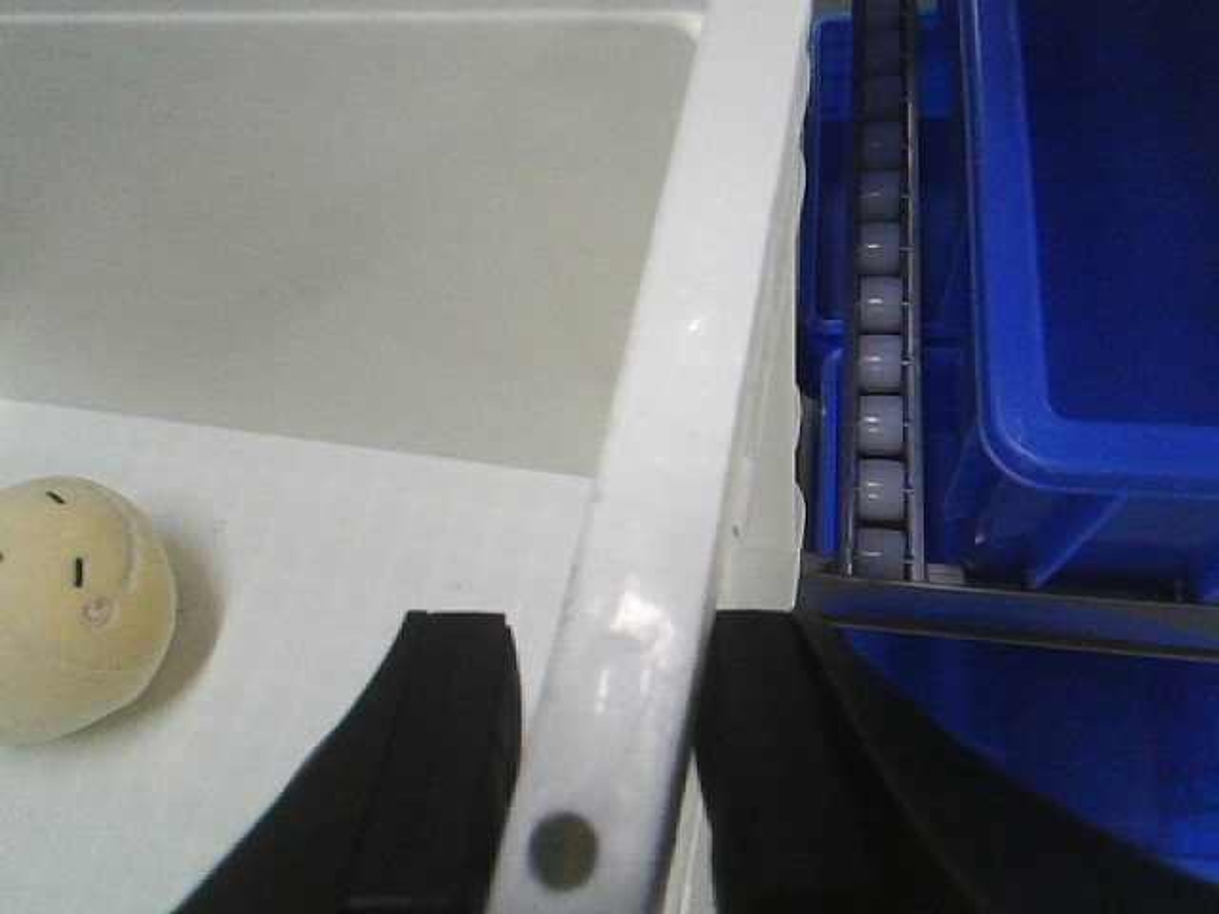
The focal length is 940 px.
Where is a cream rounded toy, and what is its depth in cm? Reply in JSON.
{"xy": [77, 610], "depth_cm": 30.7}
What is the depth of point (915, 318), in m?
0.51
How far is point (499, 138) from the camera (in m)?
0.20
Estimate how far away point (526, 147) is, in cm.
20.1
